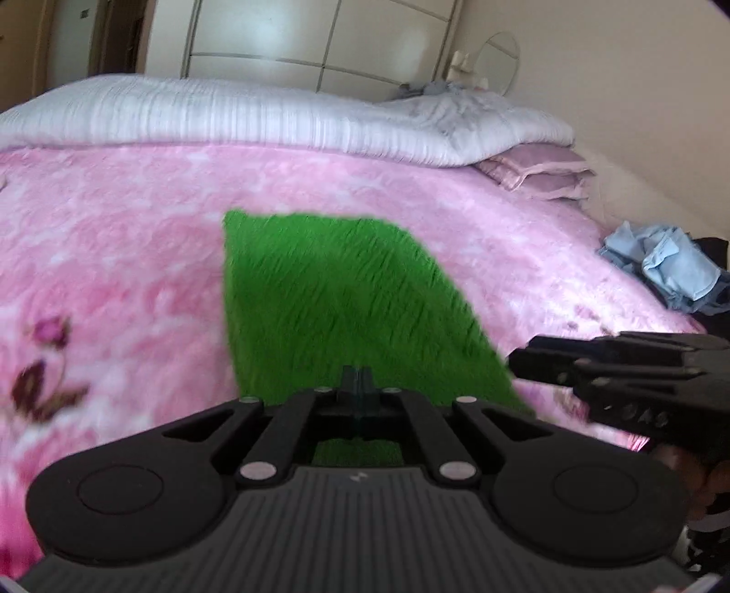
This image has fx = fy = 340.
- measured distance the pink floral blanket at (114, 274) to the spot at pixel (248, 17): 1958 mm.
